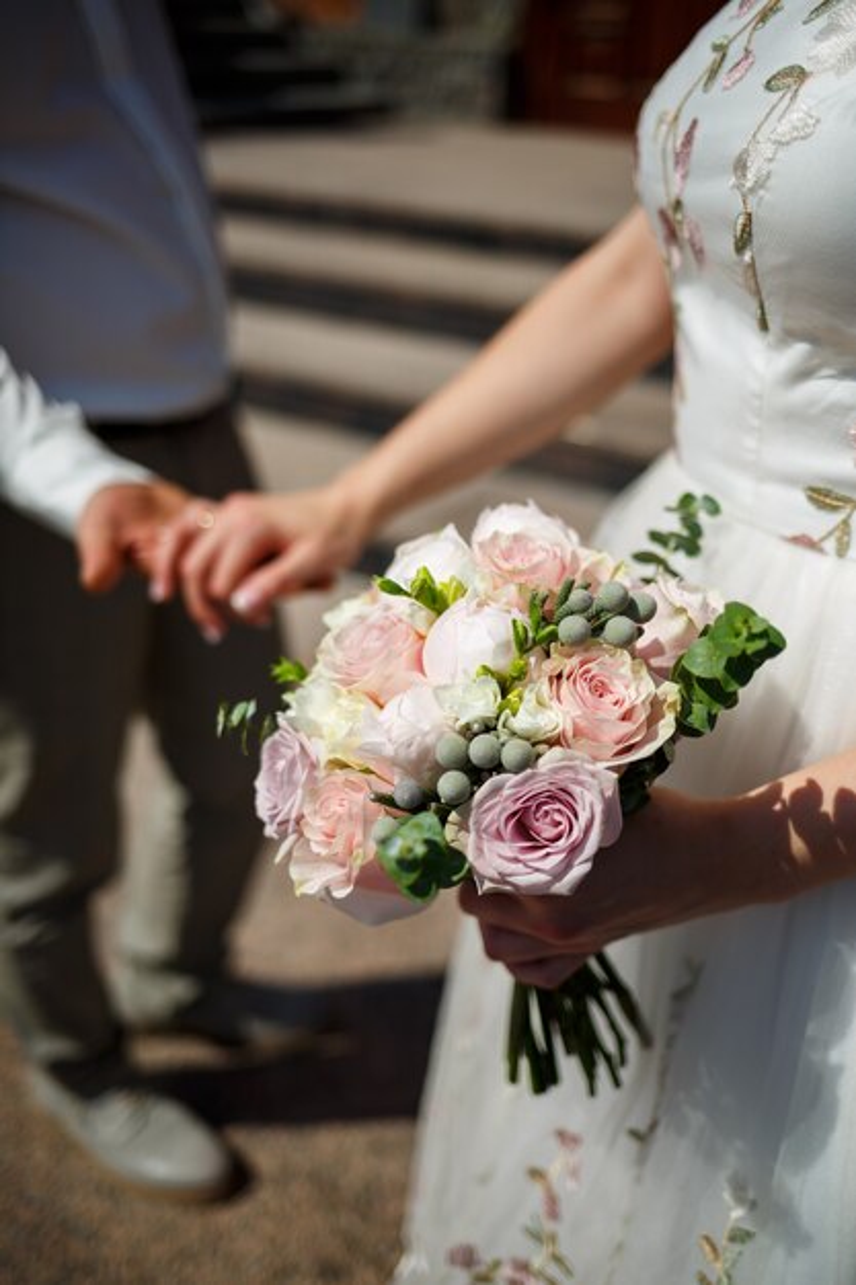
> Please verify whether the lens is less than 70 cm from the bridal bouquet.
no
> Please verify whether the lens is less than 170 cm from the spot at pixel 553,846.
yes
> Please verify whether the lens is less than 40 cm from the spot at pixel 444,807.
no
